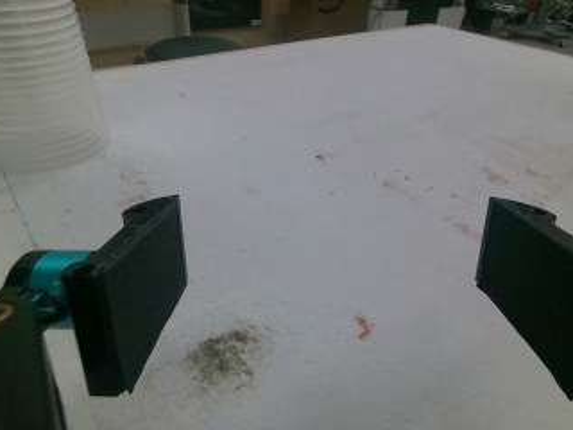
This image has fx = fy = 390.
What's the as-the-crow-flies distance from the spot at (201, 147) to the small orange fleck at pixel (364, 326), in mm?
approximately 171 mm
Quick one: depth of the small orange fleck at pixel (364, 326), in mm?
approximately 155 mm
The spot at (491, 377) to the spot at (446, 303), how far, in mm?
approximately 34 mm
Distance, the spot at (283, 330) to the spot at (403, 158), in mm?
approximately 166 mm
